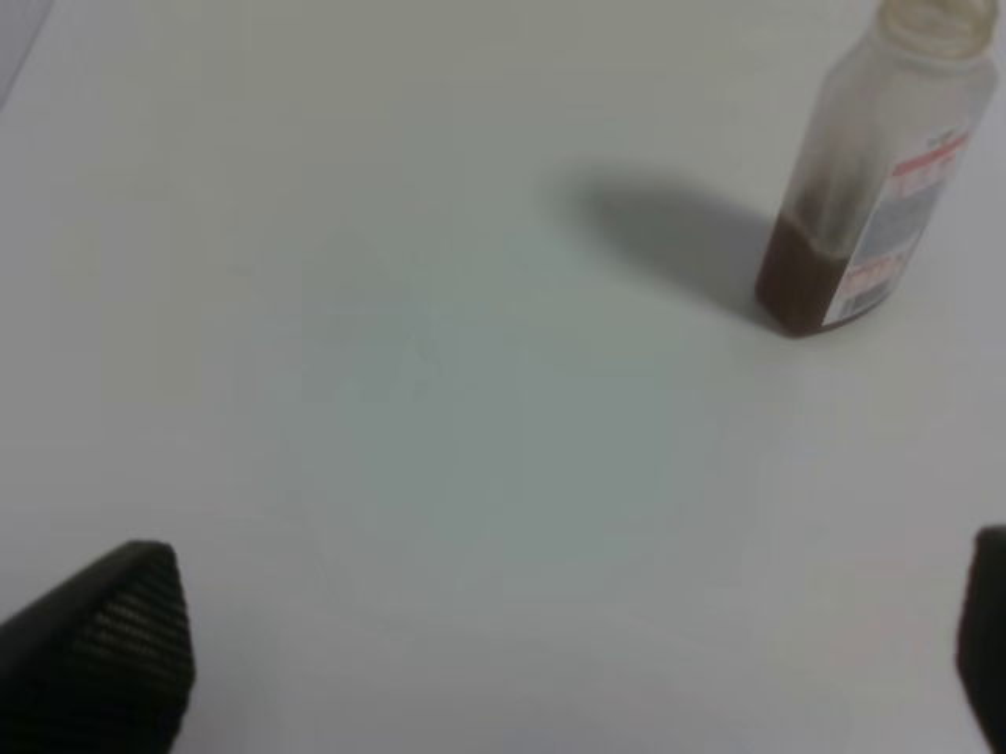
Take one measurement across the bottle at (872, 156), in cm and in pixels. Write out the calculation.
Physical span ≈ 5.6 cm
Endpoints: (809, 126), (941, 190)
Apparent span = sqrt((941 - 809)^2 + (190 - 126)^2) = 147 px
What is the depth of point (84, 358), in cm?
40.2
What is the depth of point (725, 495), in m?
0.364
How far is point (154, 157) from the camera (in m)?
0.486
